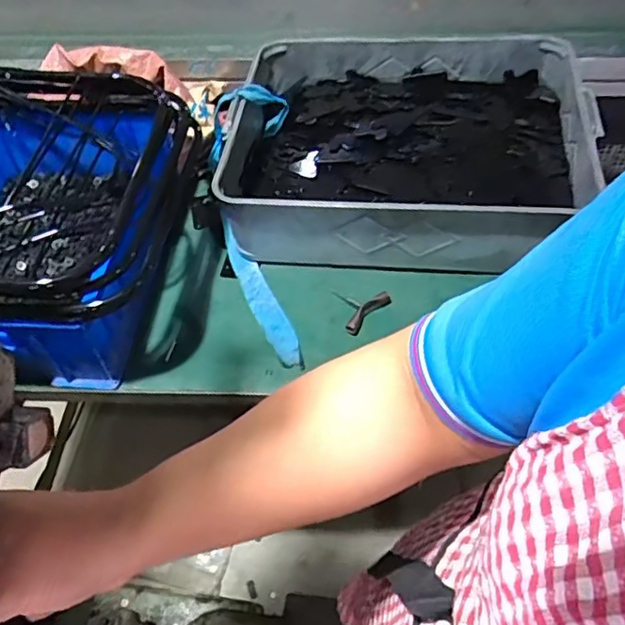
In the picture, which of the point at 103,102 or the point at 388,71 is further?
the point at 388,71

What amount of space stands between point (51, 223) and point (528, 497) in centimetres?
77.2

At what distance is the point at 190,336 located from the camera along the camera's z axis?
78.5 cm

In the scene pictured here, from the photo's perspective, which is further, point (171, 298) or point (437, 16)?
point (437, 16)

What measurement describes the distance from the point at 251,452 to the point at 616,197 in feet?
0.76

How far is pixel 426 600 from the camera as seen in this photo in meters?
0.40

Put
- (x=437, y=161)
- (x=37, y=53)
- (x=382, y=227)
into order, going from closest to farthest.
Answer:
(x=382, y=227) → (x=437, y=161) → (x=37, y=53)

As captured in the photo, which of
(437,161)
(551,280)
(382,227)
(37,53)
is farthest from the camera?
(37,53)

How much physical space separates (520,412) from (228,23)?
0.99 metres

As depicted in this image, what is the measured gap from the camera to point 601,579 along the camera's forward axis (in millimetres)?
221

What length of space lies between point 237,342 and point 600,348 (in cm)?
56.9

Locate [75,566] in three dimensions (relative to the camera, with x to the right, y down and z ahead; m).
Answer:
(-0.124, 0.132, 0.312)

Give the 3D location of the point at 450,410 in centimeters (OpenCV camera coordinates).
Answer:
(8.0, 5.7, 34.8)

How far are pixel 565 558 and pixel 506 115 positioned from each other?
75.5 cm

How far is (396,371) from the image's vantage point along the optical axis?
15.06 inches

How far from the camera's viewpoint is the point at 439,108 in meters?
0.91

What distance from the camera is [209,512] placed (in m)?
0.34

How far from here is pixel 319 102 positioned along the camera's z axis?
3.115 ft

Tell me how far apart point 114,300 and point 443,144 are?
519 millimetres

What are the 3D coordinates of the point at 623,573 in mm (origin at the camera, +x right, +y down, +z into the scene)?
(109, 91, 212)

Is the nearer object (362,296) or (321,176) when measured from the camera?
(362,296)

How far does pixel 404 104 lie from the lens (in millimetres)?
925

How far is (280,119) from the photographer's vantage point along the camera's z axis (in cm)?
92.6
